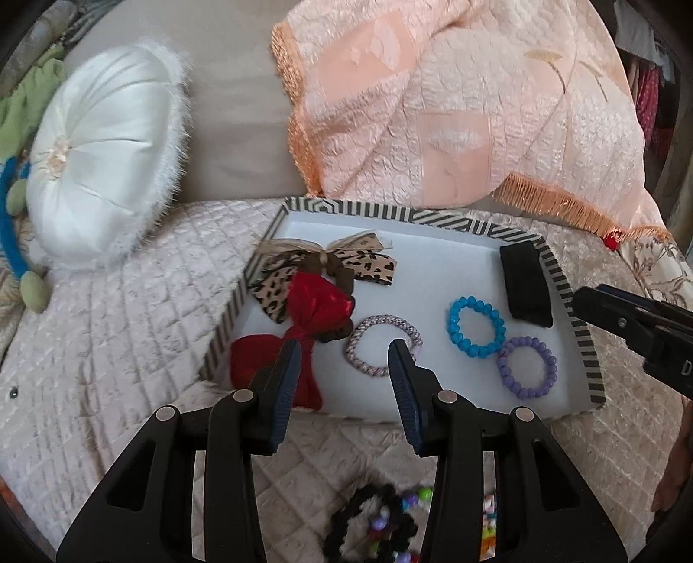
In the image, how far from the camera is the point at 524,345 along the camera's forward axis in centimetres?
20.6

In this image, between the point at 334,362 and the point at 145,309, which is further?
the point at 145,309

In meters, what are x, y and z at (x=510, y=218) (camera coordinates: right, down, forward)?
(0.270, -0.105, 0.362)

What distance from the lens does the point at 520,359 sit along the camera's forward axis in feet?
0.646

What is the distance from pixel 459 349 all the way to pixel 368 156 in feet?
0.885

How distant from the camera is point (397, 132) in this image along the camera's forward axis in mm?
312

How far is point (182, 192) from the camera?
397 millimetres

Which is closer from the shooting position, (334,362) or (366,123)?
(334,362)

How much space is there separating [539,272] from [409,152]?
226 millimetres

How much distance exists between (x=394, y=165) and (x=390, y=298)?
0.663 feet

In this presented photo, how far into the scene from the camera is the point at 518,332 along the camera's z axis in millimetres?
217

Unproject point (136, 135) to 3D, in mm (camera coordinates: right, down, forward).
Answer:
(-249, -179, 212)

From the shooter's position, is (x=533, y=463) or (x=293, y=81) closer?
(x=533, y=463)

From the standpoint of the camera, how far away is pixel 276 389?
0.083m

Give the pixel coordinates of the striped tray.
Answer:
[580,329]

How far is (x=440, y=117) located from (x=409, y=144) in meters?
0.060

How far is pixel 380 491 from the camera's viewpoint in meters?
0.126

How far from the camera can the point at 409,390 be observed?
8.4 centimetres
